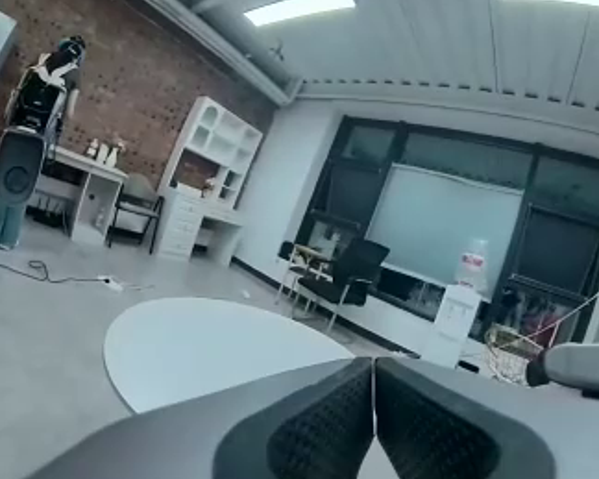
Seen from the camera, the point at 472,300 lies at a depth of 196.0 centimetres.
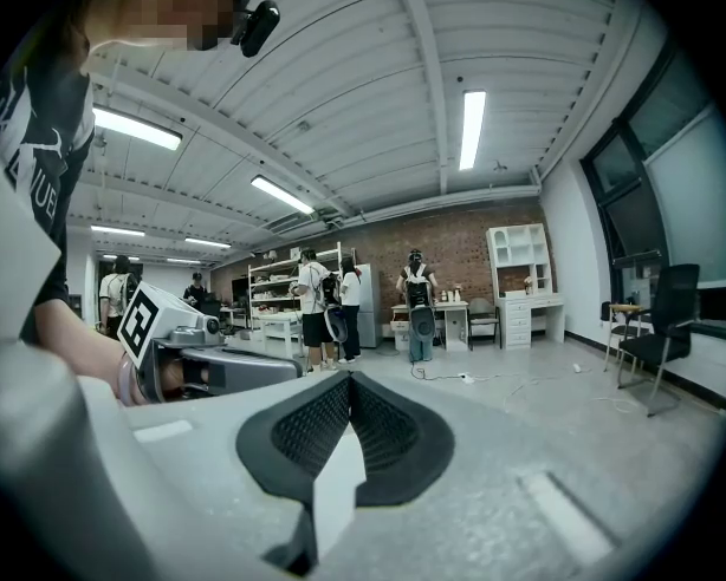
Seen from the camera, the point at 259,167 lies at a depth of 192.5 centimetres.
